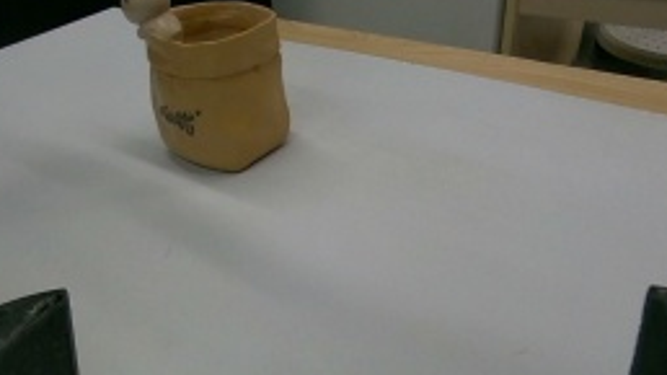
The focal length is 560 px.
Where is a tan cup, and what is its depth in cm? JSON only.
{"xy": [218, 84], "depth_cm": 30.0}
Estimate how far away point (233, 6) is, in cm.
33.0
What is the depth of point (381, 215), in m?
0.28
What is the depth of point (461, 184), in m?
0.30
